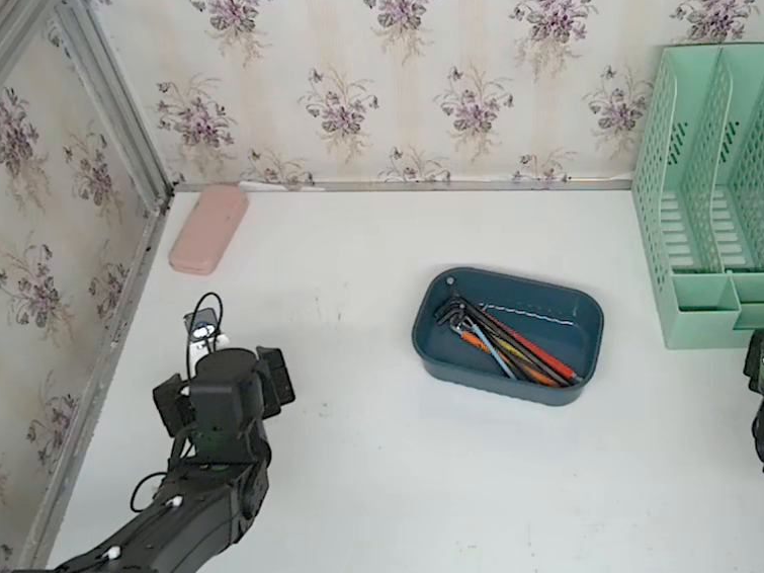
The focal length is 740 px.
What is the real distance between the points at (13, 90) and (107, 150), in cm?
22.5
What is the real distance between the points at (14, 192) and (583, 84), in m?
0.786
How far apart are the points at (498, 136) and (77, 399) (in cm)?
73.2
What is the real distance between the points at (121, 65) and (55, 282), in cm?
33.3
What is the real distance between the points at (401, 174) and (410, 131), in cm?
9.4
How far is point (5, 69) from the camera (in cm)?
82.9
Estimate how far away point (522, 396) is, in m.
0.980
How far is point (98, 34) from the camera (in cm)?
102.8
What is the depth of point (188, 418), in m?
0.799
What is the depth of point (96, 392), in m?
1.039
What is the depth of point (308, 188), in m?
1.265
